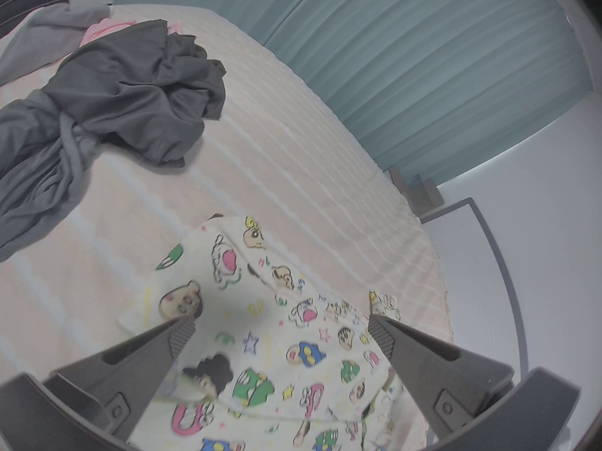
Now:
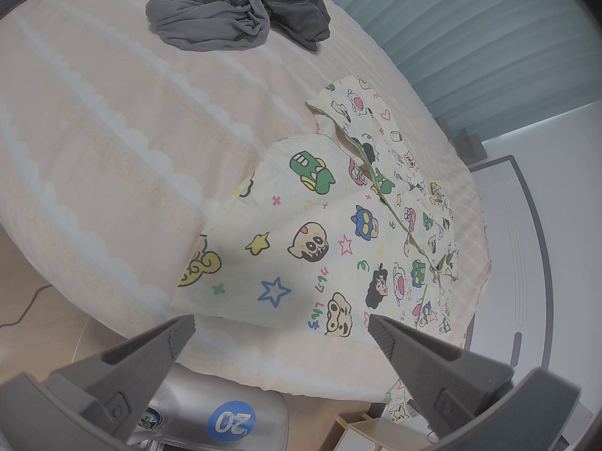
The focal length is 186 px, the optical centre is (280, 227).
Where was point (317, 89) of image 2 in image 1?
[147, 272]
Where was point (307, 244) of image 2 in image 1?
out of view
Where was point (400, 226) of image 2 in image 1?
[287, 423]
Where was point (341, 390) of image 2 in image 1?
out of view
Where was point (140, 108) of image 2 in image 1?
out of view
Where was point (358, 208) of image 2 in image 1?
[204, 441]
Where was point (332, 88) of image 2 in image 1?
[175, 257]
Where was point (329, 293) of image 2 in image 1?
out of view
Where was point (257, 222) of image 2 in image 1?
out of view
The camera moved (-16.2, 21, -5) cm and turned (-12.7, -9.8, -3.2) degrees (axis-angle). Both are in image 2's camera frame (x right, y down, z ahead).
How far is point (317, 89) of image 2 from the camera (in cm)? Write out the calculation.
Same point in image 1: (147, 272)
Lens distortion: too large to triangulate
Depth by eye: about 24.1 cm
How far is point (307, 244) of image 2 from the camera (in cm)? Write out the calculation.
Same point in image 1: out of view, so can't triangulate
Depth by eye: about 16.5 cm
